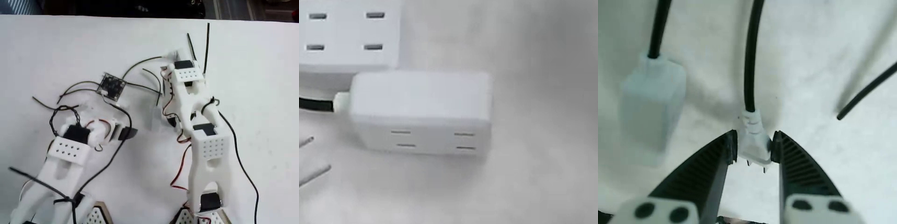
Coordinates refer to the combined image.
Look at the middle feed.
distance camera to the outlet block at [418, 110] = 15.4 cm
